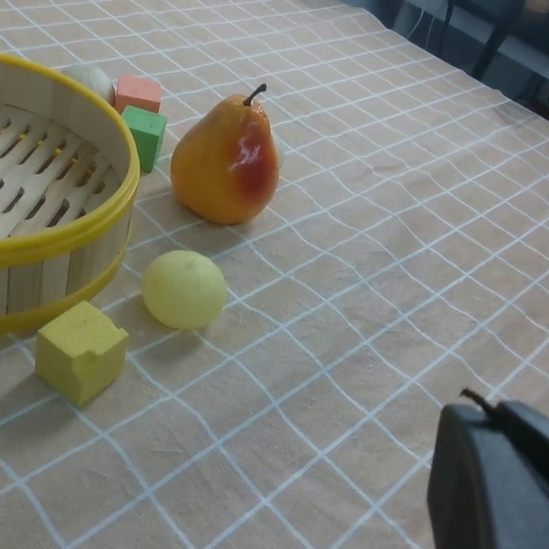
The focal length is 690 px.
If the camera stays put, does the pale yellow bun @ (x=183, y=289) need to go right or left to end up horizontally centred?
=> right
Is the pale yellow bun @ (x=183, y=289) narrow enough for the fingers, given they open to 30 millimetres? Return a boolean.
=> false
